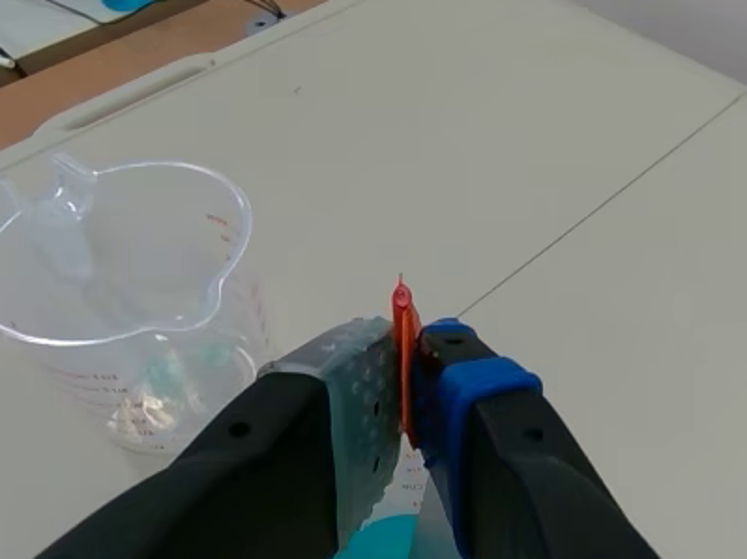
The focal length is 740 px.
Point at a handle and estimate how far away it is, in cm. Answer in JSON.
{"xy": [191, 66], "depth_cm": 48.3}
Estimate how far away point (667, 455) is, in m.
0.300
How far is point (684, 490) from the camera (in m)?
0.290
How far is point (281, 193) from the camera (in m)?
0.394
